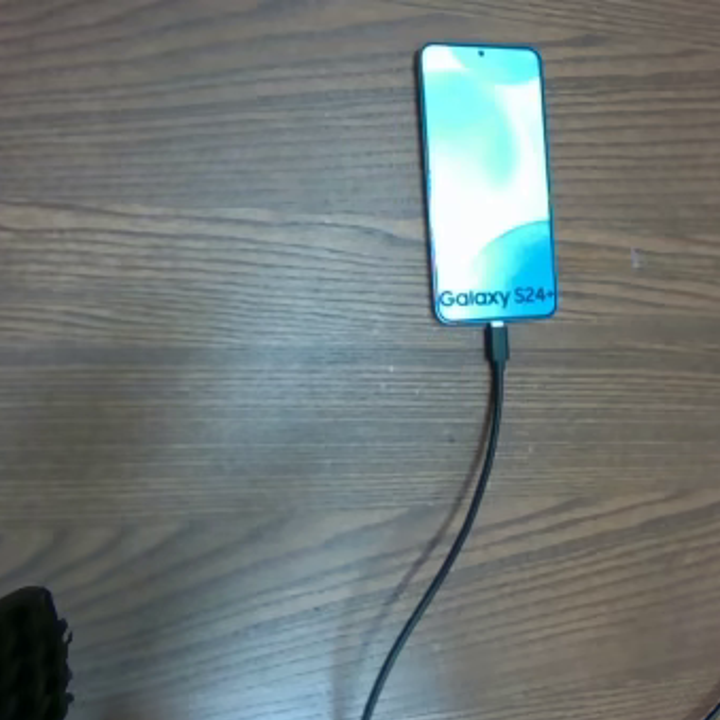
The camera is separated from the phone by 39.3 centimeters.
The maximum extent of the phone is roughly 15.7 centimeters.
